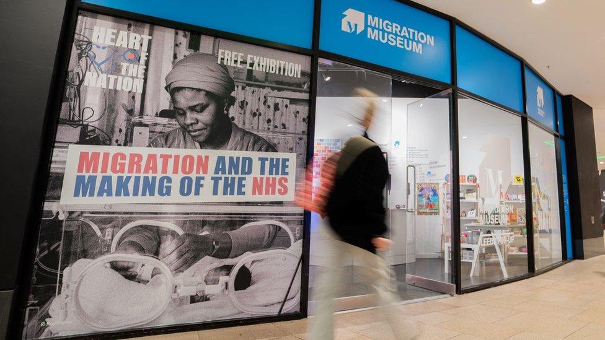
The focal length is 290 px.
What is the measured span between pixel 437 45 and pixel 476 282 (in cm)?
316

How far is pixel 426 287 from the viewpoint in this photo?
149 inches

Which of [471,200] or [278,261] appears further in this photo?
[471,200]

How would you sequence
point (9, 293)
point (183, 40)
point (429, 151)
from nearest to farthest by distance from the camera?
point (9, 293), point (183, 40), point (429, 151)

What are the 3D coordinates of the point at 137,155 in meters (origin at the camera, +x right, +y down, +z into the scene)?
(-1.22, -0.11, 2.18)

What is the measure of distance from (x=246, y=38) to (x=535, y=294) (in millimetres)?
4316

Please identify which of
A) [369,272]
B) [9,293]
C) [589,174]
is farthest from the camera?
[589,174]

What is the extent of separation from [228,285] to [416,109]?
13.2 feet

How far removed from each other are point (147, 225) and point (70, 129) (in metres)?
0.85

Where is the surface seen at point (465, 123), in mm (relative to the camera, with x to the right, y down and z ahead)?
(2534, -721, 4547)

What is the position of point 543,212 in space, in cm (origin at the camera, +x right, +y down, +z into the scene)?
(434, 76, 528)

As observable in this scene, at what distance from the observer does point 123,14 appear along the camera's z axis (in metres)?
2.21

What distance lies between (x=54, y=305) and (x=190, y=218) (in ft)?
3.20

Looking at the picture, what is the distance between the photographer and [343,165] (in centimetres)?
141

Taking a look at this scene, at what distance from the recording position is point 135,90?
87.4 inches

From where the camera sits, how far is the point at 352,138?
148 centimetres

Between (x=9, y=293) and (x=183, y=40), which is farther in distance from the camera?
(x=183, y=40)

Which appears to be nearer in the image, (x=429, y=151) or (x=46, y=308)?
(x=46, y=308)

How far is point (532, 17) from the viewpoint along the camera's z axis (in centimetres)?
387

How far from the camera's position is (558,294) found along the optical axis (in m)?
3.52

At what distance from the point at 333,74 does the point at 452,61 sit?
155 cm

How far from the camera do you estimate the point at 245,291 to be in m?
2.38

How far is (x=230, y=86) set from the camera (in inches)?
98.3
